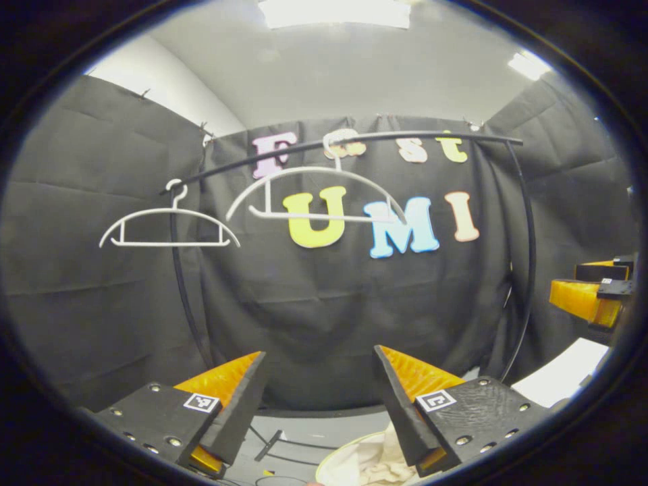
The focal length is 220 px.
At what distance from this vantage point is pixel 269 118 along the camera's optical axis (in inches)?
95.51

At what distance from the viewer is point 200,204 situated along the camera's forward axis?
3.581 feet

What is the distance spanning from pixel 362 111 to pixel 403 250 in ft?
7.97

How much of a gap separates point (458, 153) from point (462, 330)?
3.703ft

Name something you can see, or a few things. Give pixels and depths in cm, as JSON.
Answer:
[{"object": "dark curved rail", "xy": [358, 138], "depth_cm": 38.6}]

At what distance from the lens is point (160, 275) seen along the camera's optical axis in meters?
0.74

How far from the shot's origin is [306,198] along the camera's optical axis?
106.0 centimetres

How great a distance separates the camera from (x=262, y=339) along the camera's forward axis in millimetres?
886

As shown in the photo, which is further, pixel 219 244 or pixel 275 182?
pixel 275 182

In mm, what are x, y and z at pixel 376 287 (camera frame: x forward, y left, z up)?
(902, -229, -218)

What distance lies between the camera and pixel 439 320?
2.763ft

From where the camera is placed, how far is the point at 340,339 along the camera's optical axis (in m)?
0.87

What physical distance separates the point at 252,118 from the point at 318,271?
8.880ft

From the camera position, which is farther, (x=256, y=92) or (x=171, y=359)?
(x=256, y=92)

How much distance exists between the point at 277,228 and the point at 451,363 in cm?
120.0

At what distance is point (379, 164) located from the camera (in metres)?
1.05

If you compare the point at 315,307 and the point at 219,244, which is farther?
the point at 315,307

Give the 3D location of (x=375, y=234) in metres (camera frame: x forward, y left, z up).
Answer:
(0.955, -0.234, 0.044)
